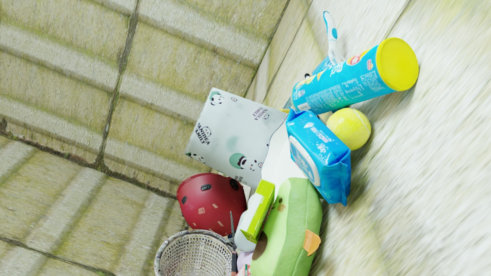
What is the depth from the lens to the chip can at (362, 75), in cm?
54.7
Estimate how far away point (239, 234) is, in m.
0.822
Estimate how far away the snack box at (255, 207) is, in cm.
59.6
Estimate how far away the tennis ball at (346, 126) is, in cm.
53.4
